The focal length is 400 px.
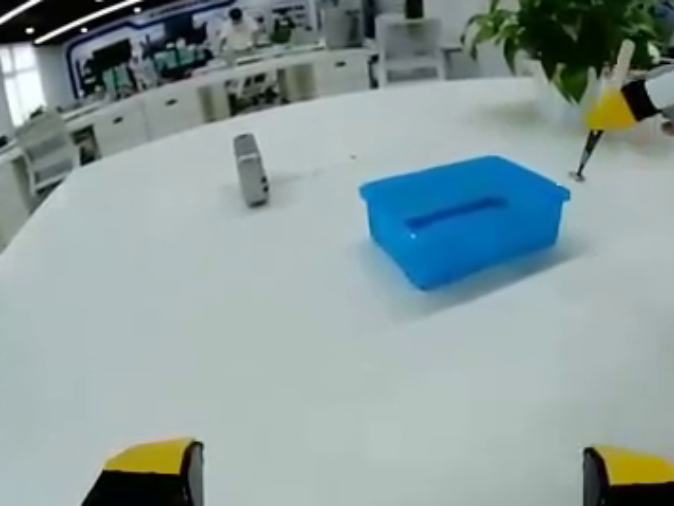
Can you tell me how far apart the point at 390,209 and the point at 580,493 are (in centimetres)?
30.2

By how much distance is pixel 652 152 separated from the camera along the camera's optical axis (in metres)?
0.518

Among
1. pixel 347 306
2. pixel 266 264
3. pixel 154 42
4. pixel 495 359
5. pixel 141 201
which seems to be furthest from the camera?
pixel 154 42

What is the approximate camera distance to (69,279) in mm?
426

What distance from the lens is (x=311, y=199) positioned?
1.628ft

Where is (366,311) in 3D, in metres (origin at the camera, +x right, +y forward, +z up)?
(0.022, 0.307, -0.045)

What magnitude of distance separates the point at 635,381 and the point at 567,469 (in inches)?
3.33

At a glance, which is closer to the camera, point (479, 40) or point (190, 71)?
point (479, 40)

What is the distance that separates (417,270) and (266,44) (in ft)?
17.351

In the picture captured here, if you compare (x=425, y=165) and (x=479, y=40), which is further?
(x=479, y=40)

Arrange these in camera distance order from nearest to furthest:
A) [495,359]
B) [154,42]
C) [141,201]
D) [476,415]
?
[476,415] → [495,359] → [141,201] → [154,42]

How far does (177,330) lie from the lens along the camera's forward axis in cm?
31.9

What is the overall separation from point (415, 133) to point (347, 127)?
5.83 inches

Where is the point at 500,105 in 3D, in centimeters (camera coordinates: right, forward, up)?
(36.6, 81.6, 34.2)

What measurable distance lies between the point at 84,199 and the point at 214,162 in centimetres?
29.5

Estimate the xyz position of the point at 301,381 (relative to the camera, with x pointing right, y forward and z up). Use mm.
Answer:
(-25, 257, -85)

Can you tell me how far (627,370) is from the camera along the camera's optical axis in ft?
0.679

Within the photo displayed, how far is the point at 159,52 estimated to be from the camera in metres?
4.538

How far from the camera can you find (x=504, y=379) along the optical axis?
229 millimetres

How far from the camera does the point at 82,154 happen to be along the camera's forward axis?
2413mm

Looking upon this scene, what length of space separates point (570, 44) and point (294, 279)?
2.007 ft

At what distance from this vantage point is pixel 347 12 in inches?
114.94

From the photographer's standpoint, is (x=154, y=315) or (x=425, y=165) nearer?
(x=154, y=315)
